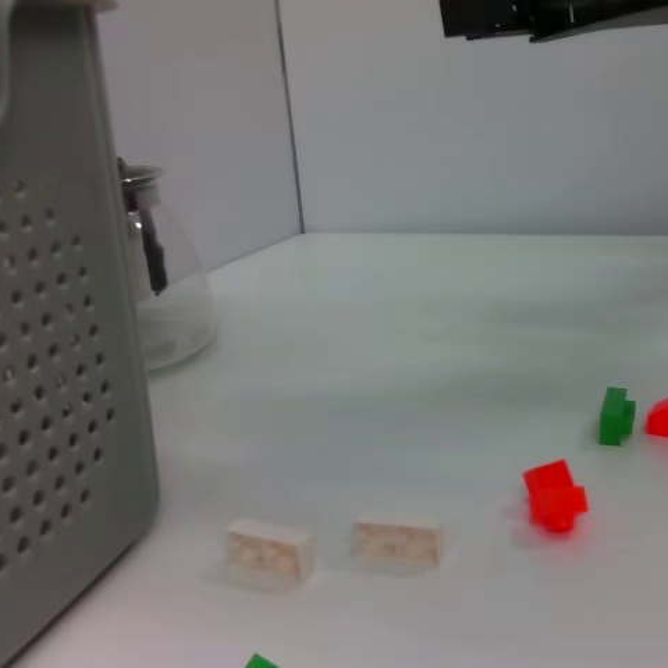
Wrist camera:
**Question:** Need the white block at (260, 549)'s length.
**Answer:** I'd guess 3.3 centimetres.

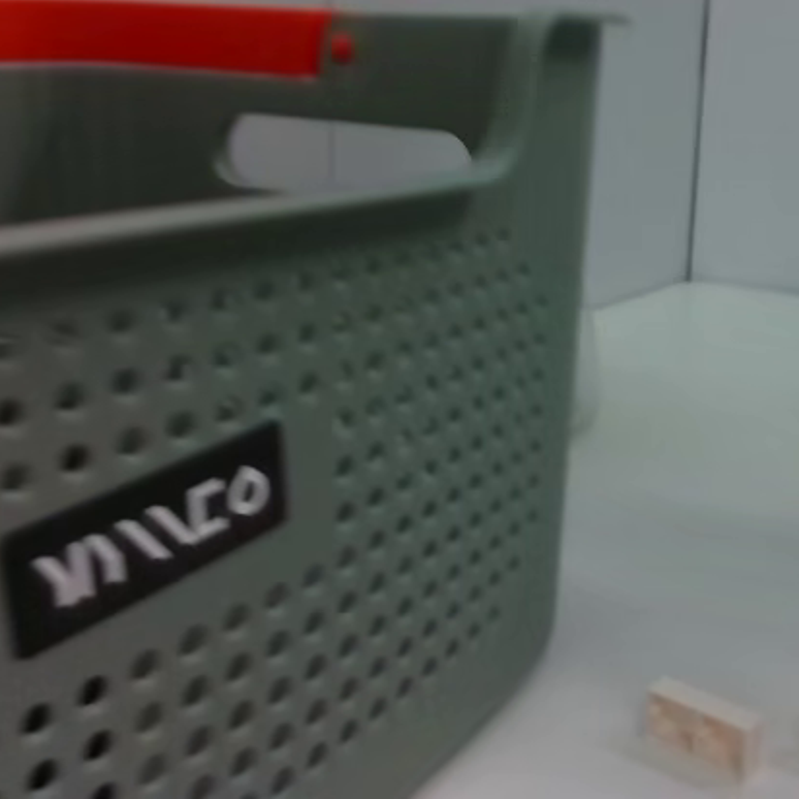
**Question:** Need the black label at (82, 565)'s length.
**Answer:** I'd guess 5.5 centimetres.

